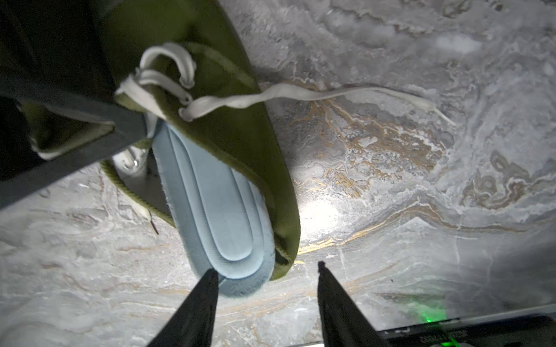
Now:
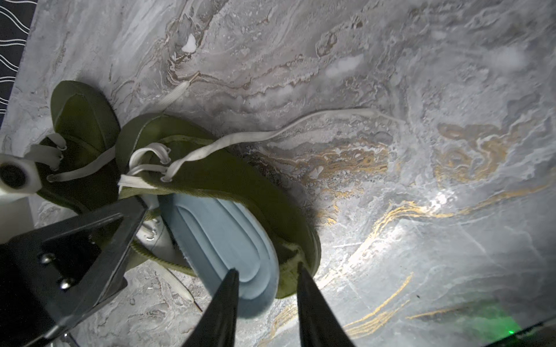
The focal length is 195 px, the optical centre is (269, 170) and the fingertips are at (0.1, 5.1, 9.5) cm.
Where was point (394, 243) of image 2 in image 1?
[399, 234]
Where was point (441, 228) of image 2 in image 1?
[440, 235]
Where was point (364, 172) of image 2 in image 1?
[412, 163]
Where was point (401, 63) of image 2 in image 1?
[505, 75]
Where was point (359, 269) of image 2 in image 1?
[357, 245]
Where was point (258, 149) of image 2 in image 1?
[317, 83]
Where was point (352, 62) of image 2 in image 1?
[467, 45]
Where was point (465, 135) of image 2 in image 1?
[506, 170]
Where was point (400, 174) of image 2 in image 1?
[439, 179]
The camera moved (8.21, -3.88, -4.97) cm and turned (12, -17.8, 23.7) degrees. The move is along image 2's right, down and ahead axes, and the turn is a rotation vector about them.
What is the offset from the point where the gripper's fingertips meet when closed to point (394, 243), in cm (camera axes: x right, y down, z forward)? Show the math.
Match in image 1: (399, 234)
Lens distortion: small
With the camera's turn undone = (399, 234) rotated by (-12, 17.8, -23.7) degrees = (567, 212)
Disparity in x = 567 − 394 = 173 px
Pixels from centre = 567 − 269 = 298 px
Depth = (focal length × move right − pixels from centre × move ahead) ÷ disparity = (195 × 8.21 − 298 × (-4.97)) ÷ 173 = (1600.95 − (-1481.06)) ÷ 173 = 3082.01 ÷ 173 = 17.8 cm
Right of the camera ≈ 11.5 cm
Down from the camera ≈ 6.3 cm
Offset = (right, down, depth) − fingertips = (11.5, 6.3, 17.8) − (0.1, 5.1, 9.5) = (11.4, 1.2, 8.3) cm
If I closed now, would that point be between the fingertips? no
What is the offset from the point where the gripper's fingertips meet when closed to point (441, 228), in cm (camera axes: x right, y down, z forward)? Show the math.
Match in image 1: (440, 235)
Lens distortion: small
With the camera's turn undone = (440, 235) rotated by (-12, 17.8, -23.7) degrees = (651, 190)
Disparity in x = 651 − 441 = 210 px
Pixels from centre = 651 − 269 = 382 px
Depth = (focal length × move right − pixels from centre × move ahead) ÷ disparity = (195 × 8.21 − 382 × (-4.97)) ÷ 210 = (1600.95 − (-1898.54)) ÷ 210 = 3499.49 ÷ 210 = 16.7 cm
Right of the camera ≈ 14.8 cm
Down from the camera ≈ 4.7 cm
Offset = (right, down, depth) − fingertips = (14.8, 4.7, 16.7) − (0.1, 5.1, 9.5) = (14.7, -0.4, 7.2) cm
If I closed now, would that point be between the fingertips? no
